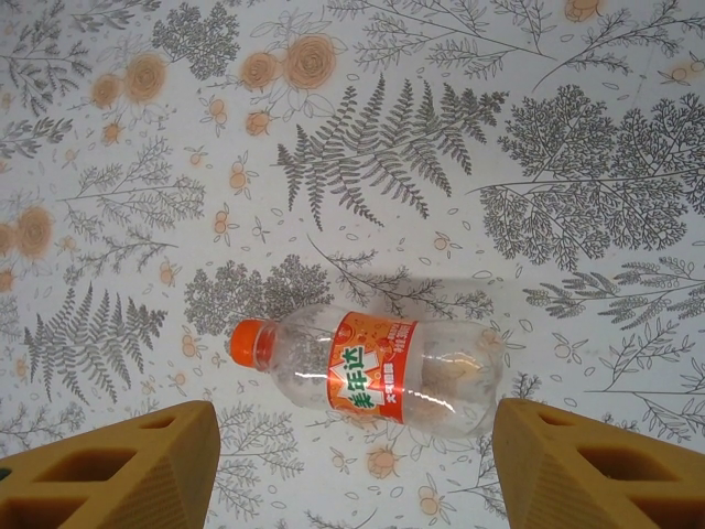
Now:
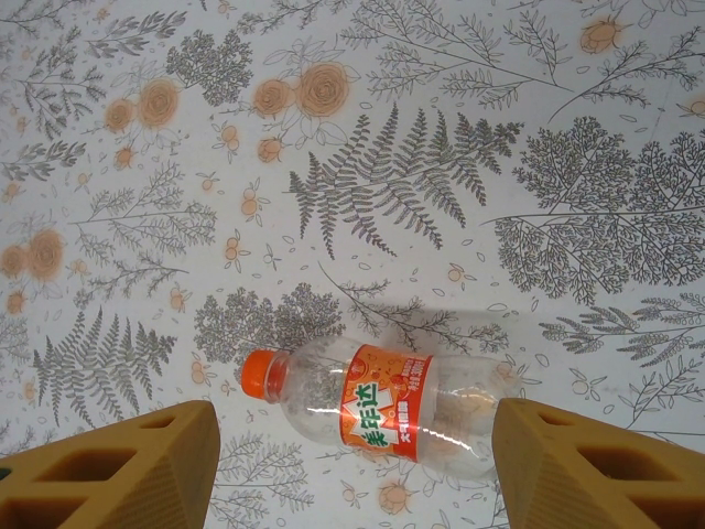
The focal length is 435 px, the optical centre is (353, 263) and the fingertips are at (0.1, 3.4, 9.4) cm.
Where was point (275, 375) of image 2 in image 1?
[263, 343]
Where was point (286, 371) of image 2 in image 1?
[275, 340]
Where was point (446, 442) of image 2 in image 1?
[431, 403]
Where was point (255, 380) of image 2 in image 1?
[244, 349]
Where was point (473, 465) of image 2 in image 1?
[458, 428]
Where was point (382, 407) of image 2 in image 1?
[368, 369]
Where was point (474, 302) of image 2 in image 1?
[459, 270]
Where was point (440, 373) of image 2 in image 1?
[426, 339]
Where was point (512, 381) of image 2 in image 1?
[497, 346]
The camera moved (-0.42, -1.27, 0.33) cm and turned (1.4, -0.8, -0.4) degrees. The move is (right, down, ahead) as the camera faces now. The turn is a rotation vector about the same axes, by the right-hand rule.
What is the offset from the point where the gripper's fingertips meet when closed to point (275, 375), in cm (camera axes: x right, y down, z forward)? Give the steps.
In image 1: (263, 343)
Lens distortion: small
With the camera's turn undone = (263, 343) rotated by (-1.4, 0.8, 0.4) degrees = (268, 353)
Disparity in y = 353 - 375 = -22 px
Pixels from centre = 353 - 263 = 90 px
Depth = (focal length * move down - pixels from centre * move ahead) / disparity = (435 * (-1.27) - 90 * 0.33) / (-22) = (-552.45 - 29.7) / (-22) = -582.15 / (-22) = 26.5 cm
Right of the camera = (x - centre x) * depth / focal length = (275 - 353) * 26.5 / 435 = -4.8 cm
Down from the camera = (y - centre y) * depth / focal length = (375 - 263) * 26.5 / 435 = 6.8 cm
From the fingertips = (right, down, depth) - fingertips = (-4.8, 6.8, 26.5) - (0.1, 3.4, 9.4) = (-4.9, 3.4, 17.1) cm
Between the fingers? no
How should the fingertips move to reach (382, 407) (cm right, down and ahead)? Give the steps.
In image 1: (368, 369)
Lens distortion: small
With the camera's turn undone = (368, 369) rotated by (-1.4, 0.8, 0.4) degrees = (373, 381)
Disparity in y = 381 - 407 = -26 px
Pixels from centre = 381 - 263 = 118 px
Depth = (focal length * move down - pixels from centre * move ahead) / disparity = (435 * (-1.27) - 118 * 0.33) / (-26) = (-552.45 - 38.94) / (-26) = -591.39 / (-26) = 22.7 cm
Right of the camera = (x - centre x) * depth / focal length = (382 - 353) * 22.7 / 435 = 1.5 cm
Down from the camera = (y - centre y) * depth / focal length = (407 - 263) * 22.7 / 435 = 7.5 cm
From the fingertips = (right, down, depth) - fingertips = (1.5, 7.5, 22.7) - (0.1, 3.4, 9.4) = (1.4, 4.1, 13.3) cm
Between the fingers? no
